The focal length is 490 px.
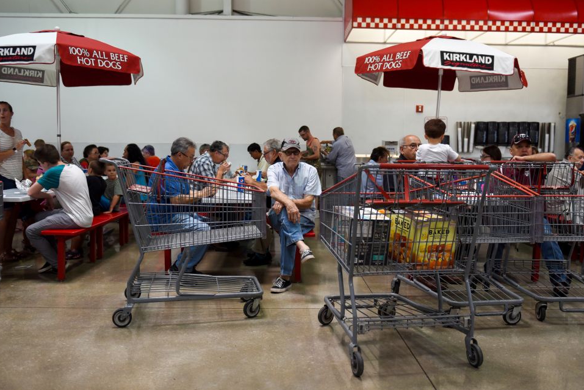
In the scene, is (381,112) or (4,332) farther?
(381,112)

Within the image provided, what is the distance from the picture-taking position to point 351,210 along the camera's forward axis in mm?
3282

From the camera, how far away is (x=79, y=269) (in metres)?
5.34

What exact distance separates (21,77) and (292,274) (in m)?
5.16

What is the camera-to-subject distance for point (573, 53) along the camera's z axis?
34.9 ft

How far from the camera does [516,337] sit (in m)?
3.68

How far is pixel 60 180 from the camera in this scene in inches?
189

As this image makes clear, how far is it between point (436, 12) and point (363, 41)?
1.76 meters

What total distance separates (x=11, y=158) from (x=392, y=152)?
6.77 m

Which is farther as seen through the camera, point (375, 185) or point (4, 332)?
point (4, 332)

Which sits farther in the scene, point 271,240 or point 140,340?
point 271,240

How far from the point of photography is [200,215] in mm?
4231

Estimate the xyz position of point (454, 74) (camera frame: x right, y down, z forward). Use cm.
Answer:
(252, -187, 768)

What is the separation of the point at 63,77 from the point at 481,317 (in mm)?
6554

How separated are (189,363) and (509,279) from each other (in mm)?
2871

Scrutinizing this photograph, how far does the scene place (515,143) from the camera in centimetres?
536

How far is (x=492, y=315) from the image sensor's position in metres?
3.96

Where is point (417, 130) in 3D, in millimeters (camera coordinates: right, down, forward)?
(2703, -1386, 10705)

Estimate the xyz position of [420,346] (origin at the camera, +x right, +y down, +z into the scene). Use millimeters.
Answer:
(896, 1063, 3462)

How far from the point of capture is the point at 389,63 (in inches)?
245

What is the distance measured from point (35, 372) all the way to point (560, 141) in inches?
429

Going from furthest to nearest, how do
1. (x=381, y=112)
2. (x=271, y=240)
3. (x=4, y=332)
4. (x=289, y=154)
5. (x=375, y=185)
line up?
(x=381, y=112) > (x=271, y=240) > (x=289, y=154) > (x=4, y=332) > (x=375, y=185)

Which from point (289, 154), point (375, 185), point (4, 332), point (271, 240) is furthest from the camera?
point (271, 240)
